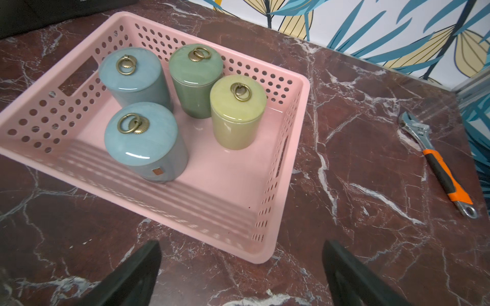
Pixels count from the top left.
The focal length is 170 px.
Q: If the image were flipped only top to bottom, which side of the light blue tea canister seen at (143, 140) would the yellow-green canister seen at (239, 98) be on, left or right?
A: right
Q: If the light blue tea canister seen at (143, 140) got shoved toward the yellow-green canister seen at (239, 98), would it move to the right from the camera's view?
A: yes
